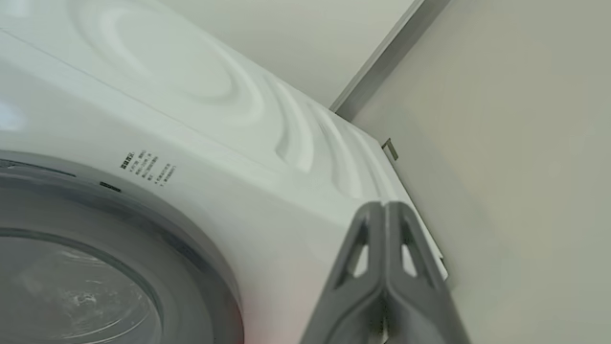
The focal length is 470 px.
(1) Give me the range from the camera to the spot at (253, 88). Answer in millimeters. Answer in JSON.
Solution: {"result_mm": 852}
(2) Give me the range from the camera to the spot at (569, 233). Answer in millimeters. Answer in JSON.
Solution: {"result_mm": 558}
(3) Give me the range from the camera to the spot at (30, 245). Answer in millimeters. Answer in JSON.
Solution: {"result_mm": 578}
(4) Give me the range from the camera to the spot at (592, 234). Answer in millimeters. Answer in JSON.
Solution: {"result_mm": 530}
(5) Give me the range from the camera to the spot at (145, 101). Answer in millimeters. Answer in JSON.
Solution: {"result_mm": 547}
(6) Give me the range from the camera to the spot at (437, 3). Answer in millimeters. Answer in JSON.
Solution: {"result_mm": 1191}
